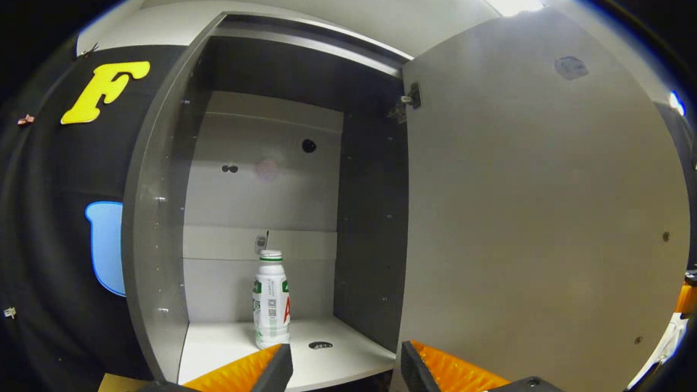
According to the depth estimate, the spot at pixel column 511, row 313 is 7.1 inches from the camera.
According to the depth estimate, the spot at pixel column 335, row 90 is 20.1 inches from the camera.
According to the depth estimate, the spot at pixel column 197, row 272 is 16.6 inches from the camera.
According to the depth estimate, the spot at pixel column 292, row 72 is 16.8 inches from the camera.
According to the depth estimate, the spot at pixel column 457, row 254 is 10.3 inches from the camera.
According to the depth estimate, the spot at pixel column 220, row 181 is 19.0 inches from the camera.
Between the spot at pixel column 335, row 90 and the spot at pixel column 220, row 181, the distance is 13.4 inches.
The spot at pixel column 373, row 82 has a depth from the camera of 17.4 inches.
